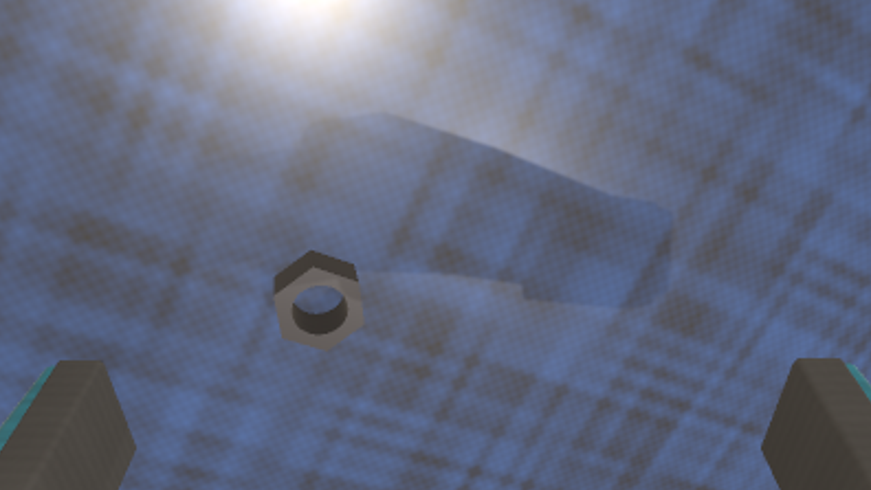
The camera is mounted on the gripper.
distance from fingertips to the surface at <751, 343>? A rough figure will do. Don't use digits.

seven centimetres

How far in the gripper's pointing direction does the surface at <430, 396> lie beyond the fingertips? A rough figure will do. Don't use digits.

two centimetres

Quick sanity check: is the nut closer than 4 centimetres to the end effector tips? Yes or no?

yes

